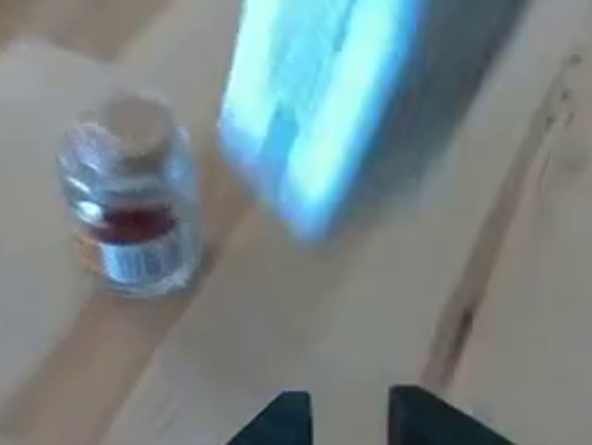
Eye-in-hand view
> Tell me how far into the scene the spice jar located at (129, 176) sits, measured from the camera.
0.211 m
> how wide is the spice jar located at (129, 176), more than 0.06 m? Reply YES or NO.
NO
